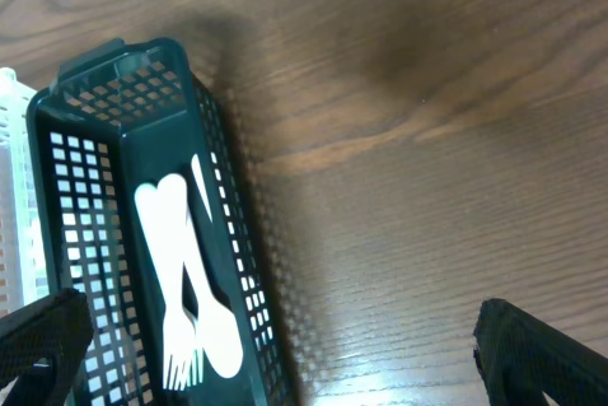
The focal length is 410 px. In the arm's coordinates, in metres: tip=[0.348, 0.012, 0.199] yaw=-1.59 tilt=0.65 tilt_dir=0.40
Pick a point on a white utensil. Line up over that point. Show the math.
White utensil: at (160, 201)
Going straight down, the gripper lands at: (368, 269)
Offset right in the image ≈ -0.157 m
Offset up in the image ≈ 0.050 m
Image right, in the arm's axes = (cos(yaw), sin(yaw)) = (cos(-1.59), sin(-1.59)) = (-0.019, -1.000)
Image up, in the arm's axes = (-sin(yaw), cos(yaw)) = (1.000, -0.019)
Move = offset right · image right + offset up · image up = -0.157 · (-0.019, -1.000) + 0.050 · (1.000, -0.019) = (0.053, 0.156) m
New position = tip + move = (0.348, 0.012) + (0.053, 0.156) = (0.401, 0.168) m
Length of the move = √(0.053² + 0.156²) = 0.165 m
Lined up already (within 0.02 m)? 0.165 ≥ 0.02, so no
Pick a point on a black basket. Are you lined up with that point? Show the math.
Black basket: at (124, 115)
Going straight down, the gripper lands at: (368, 269)
Offset right in the image ≈ -0.184 m
Offset up in the image ≈ 0.117 m
Image right, in the arm's axes = (cos(yaw), sin(yaw)) = (cos(-1.59), sin(-1.59)) = (-0.019, -1.000)
Image up, in the arm's axes = (-sin(yaw), cos(yaw)) = (1.000, -0.019)
Move = offset right · image right + offset up · image up = -0.184 · (-0.019, -1.000) + 0.117 · (1.000, -0.019) = (0.120, 0.182) m
New position = tip + move = (0.348, 0.012) + (0.120, 0.182) = (0.468, 0.194) m
Length of the move = √(0.120² + 0.182²) = 0.218 m
Lined up (within 0.02 m)? 0.218 ≥ 0.02, so no
